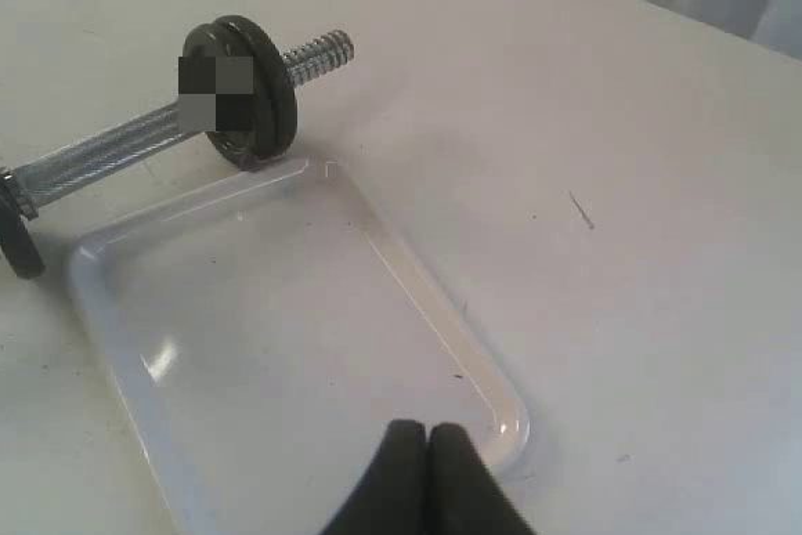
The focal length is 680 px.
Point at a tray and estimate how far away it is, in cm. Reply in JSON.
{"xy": [242, 317], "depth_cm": 43.9}
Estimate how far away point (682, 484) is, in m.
0.400
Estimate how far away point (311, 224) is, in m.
0.484
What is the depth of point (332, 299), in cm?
45.1
